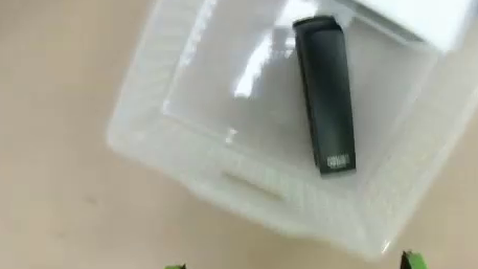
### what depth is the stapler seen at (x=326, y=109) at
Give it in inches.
roughly 10.8 inches

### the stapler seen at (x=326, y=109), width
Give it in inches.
roughly 1.3 inches

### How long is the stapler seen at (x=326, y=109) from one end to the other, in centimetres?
roughly 11.8 centimetres

